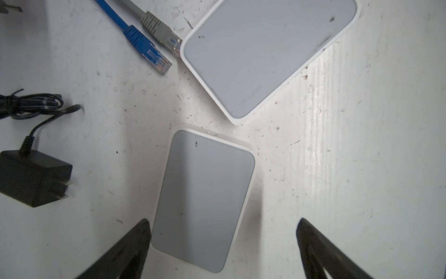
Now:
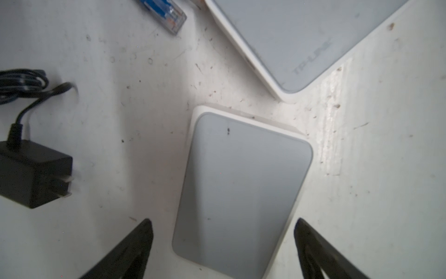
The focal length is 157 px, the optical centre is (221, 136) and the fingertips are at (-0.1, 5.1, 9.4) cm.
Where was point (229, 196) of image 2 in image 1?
[197, 194]
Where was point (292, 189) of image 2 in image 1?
[242, 188]
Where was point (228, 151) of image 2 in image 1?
[196, 159]
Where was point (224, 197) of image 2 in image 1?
[193, 196]
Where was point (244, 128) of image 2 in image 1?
[207, 142]
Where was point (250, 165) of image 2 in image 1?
[212, 169]
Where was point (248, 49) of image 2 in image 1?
[209, 89]
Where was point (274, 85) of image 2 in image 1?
[226, 113]
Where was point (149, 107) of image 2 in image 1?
[140, 125]
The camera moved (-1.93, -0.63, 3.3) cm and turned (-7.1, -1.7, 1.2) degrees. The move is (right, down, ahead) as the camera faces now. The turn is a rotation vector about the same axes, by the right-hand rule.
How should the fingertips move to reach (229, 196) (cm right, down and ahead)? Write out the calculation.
Match in image 1: (197, 194)
Lens distortion: small
Corrected for the turn = (197, 194) rotated by (7.1, 1.7, -1.2) degrees = (204, 173)
Shift in x = 204 − 229 = -25 px
Pixels from centre = 204 − 221 = -17 px
Depth = (focal length × move right − pixels from centre × move ahead) / shift = (157 × (-1.93) − (-17) × 3.3) / (-25) = (-303.01 − (-56.1)) / (-25) = -246.91 / (-25) = 9.9 cm
Right of the camera ≈ 0.5 cm
Down from the camera ≈ 3.5 cm
From the fingertips = (right, down, depth) − fingertips = (0.5, 3.5, 9.9) − (-0.1, 5.1, 9.4) = (0.6, -1.6, 0.5) cm
Between the fingers? maybe
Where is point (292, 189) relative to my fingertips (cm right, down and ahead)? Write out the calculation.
Match in image 1: (242, 188)
Lens distortion: small
Corrected for the turn = (242, 188) rotated by (7.1, 1.7, -1.2) degrees = (247, 167)
Shift in x = 247 − 292 = -45 px
Pixels from centre = 247 − 221 = 26 px
Depth = (focal length × move right − pixels from centre × move ahead) / shift = (157 × (-1.93) − 26 × 3.3) / (-45) = (-303.01 − 85.8) / (-45) = -388.81 / (-45) = 8.6 cm
Right of the camera = (x − centre x) × depth / focal length = (292 − 221) × 8.6 / 157 = 3.9 cm
Down from the camera = (y − centre y) × depth / focal length = (189 − 136) × 8.6 / 157 = 2.9 cm
From the fingertips = (right, down, depth) − fingertips = (3.9, 2.9, 8.6) − (-0.1, 5.1, 9.4) = (4.0, -2.2, -0.8) cm
Between the fingers? no
